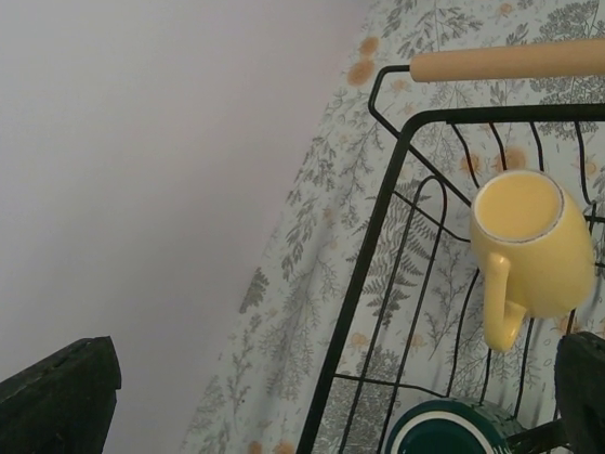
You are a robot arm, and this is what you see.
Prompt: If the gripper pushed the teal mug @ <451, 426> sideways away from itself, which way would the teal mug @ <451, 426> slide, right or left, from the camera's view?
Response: right

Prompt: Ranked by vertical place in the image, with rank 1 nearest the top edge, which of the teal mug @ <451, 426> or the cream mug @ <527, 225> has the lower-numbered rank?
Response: the cream mug

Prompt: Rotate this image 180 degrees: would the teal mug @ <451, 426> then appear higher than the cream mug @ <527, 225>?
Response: yes

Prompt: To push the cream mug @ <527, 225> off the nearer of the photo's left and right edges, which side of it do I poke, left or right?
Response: left

